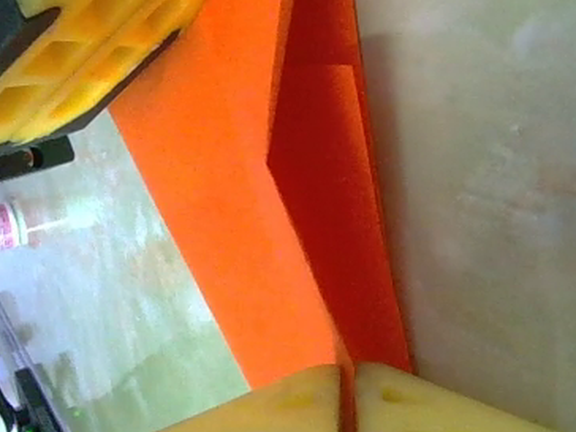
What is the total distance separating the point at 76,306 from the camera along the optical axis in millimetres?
298

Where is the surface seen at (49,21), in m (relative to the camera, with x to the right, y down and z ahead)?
(-0.033, -0.027, 0.086)

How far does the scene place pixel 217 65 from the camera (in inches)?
4.60

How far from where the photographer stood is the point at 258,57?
3.99 inches

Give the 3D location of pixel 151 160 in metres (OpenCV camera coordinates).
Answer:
(-0.033, -0.014, 0.152)

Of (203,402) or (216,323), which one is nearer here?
(216,323)

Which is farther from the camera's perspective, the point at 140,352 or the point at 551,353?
the point at 140,352

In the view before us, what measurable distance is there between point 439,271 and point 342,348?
0.020 m

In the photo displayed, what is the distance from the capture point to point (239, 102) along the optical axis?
0.363 ft

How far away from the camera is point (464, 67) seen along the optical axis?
70 millimetres

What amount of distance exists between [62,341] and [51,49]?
0.288 metres

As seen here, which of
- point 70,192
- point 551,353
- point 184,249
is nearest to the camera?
point 551,353

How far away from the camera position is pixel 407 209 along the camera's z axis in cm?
8.5

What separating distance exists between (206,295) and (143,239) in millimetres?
49

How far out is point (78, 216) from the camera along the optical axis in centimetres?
25.5

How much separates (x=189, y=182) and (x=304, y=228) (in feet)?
0.161

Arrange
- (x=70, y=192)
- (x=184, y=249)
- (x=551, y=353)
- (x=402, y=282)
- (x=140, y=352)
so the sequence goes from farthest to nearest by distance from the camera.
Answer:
(x=70, y=192)
(x=140, y=352)
(x=184, y=249)
(x=402, y=282)
(x=551, y=353)

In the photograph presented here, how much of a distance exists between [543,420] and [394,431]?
0.018 m

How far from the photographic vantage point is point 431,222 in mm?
82

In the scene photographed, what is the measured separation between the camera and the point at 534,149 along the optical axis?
65 mm

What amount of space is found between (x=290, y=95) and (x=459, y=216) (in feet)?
0.111

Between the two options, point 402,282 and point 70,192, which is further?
point 70,192

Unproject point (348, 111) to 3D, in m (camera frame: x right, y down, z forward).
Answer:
(0.009, -0.015, 0.086)
